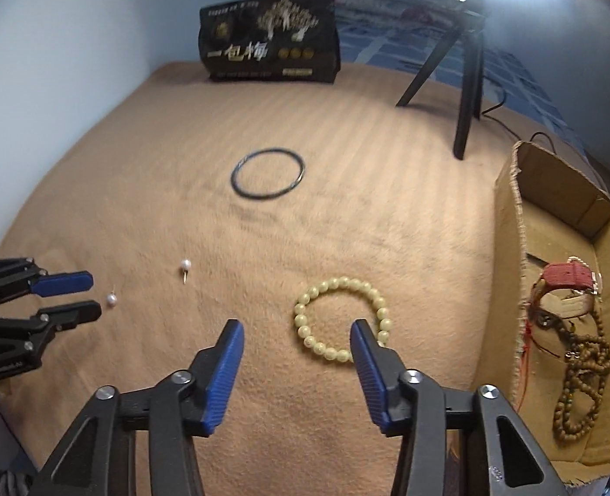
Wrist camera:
Prompt: camera to point (440, 85) distance pls
Response: approx. 36.0cm

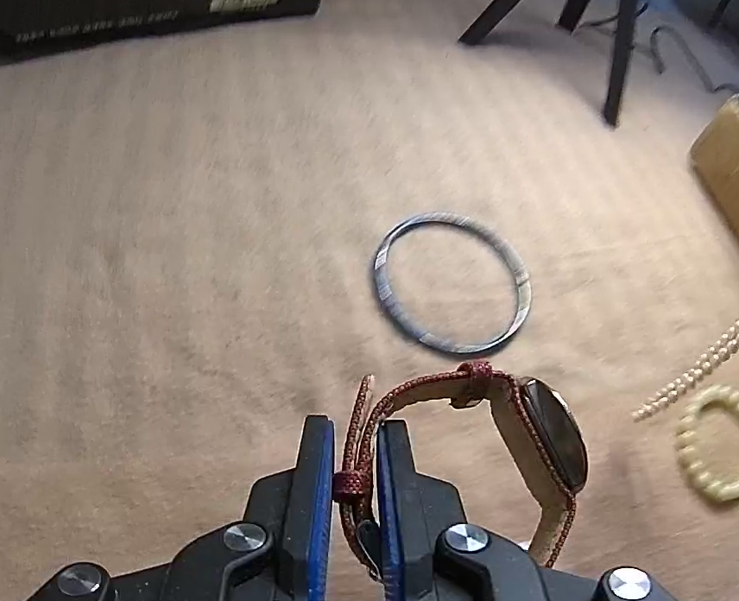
Prompt: camera to point (210, 452) distance pls
Response: approx. 17.2cm

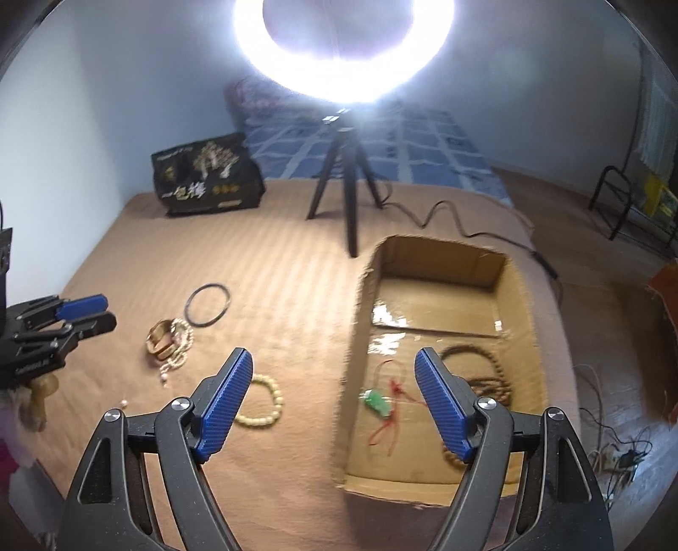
Prompt: camera to point (514, 304) distance pls
Response: approx. 23.8cm

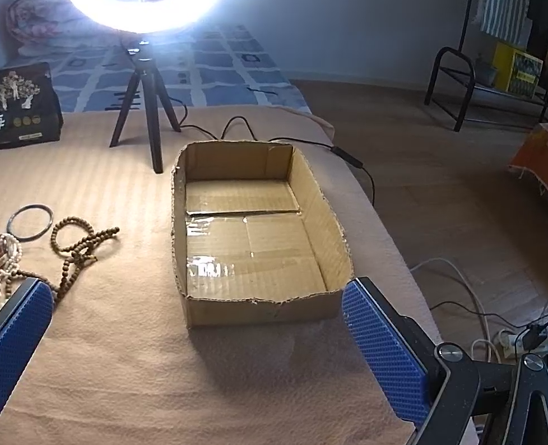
Prompt: camera to point (390, 322) distance pls
Response: approx. 9.1cm

